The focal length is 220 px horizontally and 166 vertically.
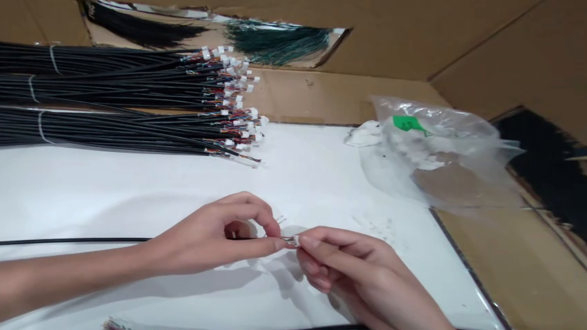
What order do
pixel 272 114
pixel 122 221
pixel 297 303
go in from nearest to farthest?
pixel 122 221
pixel 297 303
pixel 272 114

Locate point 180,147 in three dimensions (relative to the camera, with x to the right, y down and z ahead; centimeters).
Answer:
(-12.8, -3.3, 24.2)

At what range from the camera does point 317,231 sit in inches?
8.25

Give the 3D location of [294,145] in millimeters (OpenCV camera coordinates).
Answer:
(-1, -36, 354)

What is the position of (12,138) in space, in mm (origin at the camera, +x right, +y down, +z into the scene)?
(-283, -47, 141)

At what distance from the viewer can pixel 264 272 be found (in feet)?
0.694

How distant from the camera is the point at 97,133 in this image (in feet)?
0.617

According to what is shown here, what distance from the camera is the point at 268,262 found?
8.71 inches

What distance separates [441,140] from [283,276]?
0.371 meters

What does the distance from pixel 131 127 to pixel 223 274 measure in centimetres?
23.1

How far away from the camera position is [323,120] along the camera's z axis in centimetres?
40.6

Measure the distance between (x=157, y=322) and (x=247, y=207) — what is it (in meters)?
0.153

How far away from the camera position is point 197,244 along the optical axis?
144mm

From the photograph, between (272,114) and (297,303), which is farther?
(272,114)

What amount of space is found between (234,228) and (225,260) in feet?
0.187

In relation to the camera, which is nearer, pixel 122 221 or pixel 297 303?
pixel 122 221

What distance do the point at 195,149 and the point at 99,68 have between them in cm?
20.7

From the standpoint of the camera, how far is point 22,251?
104 mm

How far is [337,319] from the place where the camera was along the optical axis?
0.219 meters

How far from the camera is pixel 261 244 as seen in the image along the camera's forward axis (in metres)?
0.166

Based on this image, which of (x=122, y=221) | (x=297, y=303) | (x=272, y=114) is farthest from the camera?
(x=272, y=114)

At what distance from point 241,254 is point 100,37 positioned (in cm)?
50.6
